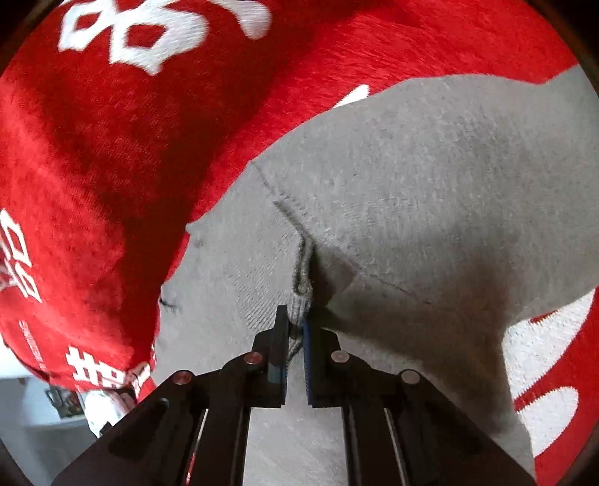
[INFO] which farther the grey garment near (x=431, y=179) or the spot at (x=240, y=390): The grey garment near (x=431, y=179).
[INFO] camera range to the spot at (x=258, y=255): 163 mm.
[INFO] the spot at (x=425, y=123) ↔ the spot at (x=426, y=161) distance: 23 mm.
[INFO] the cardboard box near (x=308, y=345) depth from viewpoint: Not in this picture.
